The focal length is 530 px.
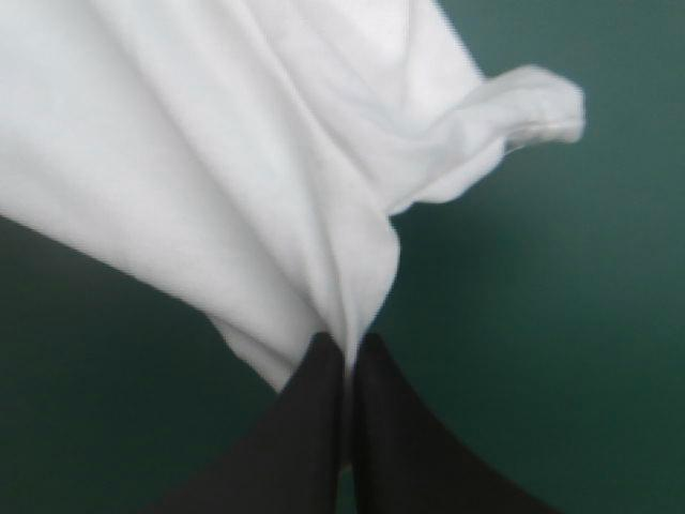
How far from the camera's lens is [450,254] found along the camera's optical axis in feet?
0.586

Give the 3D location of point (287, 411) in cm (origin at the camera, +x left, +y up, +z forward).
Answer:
(0.9, -2.9, 8.4)

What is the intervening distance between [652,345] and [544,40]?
10.6 cm

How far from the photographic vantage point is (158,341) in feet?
0.634

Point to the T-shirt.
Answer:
(213, 162)

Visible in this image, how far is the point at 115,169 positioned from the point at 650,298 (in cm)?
17.1

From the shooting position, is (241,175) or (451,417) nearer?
(241,175)

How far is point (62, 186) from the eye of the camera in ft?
0.491

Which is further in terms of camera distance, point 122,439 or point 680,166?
point 122,439

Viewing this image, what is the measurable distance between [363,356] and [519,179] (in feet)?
0.313

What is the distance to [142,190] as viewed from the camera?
147mm

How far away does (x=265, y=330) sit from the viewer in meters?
0.141

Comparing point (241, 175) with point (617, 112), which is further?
point (617, 112)

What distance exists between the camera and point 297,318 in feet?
0.457

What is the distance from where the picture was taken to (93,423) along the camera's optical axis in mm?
201

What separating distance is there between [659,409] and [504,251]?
76 mm

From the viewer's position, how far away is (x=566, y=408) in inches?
7.25

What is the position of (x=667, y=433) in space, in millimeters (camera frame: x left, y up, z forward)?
(-111, -69, 182)
